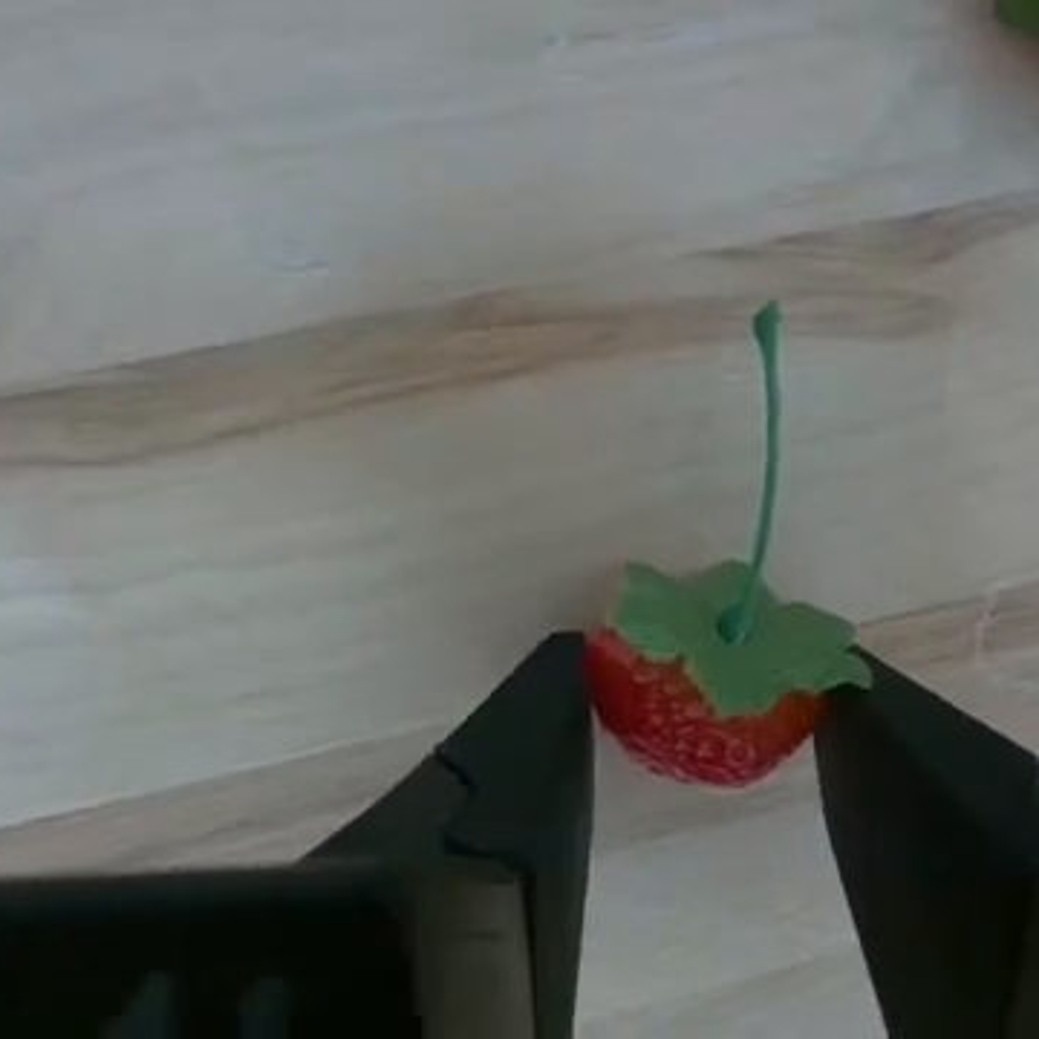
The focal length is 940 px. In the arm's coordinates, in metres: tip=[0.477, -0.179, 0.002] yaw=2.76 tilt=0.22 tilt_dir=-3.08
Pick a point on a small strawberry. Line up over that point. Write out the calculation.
Small strawberry: pixel (717, 662)
Where the gripper would land: (723, 690)
Offset right in the picture ≈ -0.005 m
Offset up in the picture ≈ 0.010 m
Picture right, in the arm's axes = (cos(yaw), sin(yaw)) = (cos(2.76), sin(2.76)) = (-0.928, 0.372)
Picture up, in the arm's axes = (-sin(yaw), cos(yaw)) = (-0.372, -0.928)
Move = offset right × picture right + offset up × picture up = -0.005 × (-0.928, 0.372) + 0.010 × (-0.372, -0.928) = (0.001, -0.011) m
Target = tip + move = (0.477, -0.179) + (0.001, -0.011) = (0.478, -0.190) m
Length of the move = √(0.001² + (-0.011)²) = 0.011 m
Lined up before the move (within 0.02 m)? 0.011 < 0.02, so yes
